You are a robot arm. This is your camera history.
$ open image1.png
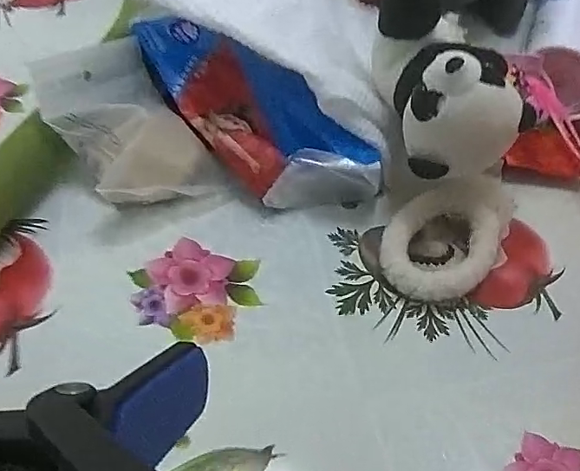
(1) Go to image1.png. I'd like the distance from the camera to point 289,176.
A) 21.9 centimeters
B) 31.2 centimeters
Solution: B) 31.2 centimeters
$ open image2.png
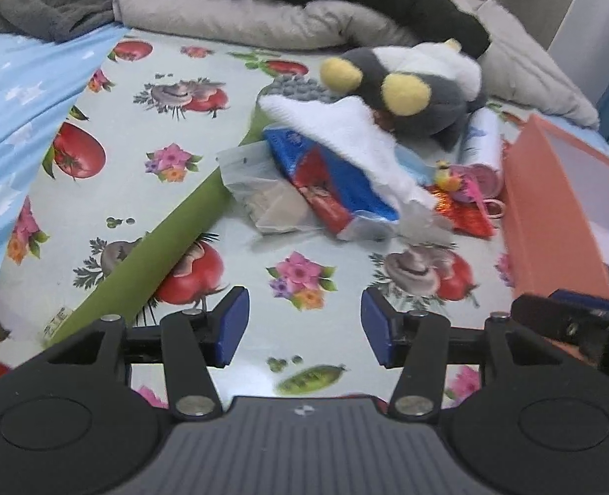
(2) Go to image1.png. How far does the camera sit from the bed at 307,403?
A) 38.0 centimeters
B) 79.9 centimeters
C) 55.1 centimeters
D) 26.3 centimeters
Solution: D) 26.3 centimeters
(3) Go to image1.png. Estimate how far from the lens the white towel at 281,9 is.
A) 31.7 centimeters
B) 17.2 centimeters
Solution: A) 31.7 centimeters
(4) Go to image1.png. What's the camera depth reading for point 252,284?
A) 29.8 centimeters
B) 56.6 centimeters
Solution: A) 29.8 centimeters
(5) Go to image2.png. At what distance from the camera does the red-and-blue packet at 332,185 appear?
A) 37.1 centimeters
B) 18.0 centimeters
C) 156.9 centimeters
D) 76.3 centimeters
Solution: A) 37.1 centimeters
